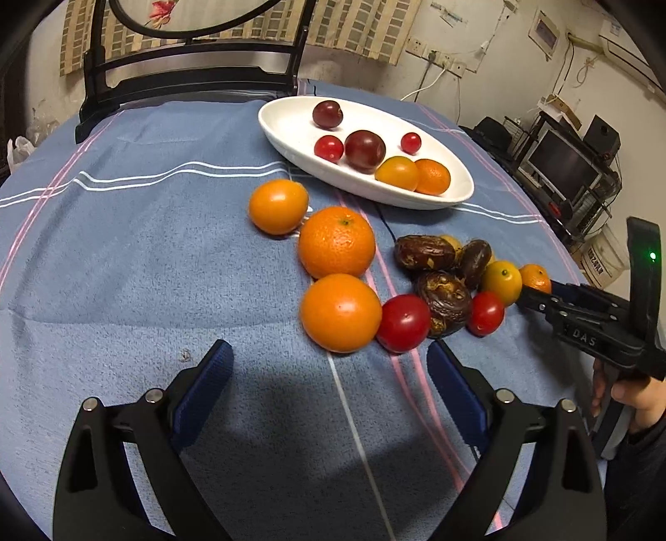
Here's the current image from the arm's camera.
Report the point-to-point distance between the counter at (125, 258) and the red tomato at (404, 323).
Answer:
About 17.0 centimetres
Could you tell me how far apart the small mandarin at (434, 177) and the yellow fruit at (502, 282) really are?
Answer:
About 11.9 centimetres
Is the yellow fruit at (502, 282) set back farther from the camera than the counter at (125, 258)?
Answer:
Yes
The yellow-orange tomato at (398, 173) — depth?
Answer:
About 20.3 centimetres
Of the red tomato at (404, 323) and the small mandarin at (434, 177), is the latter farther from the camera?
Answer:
Yes
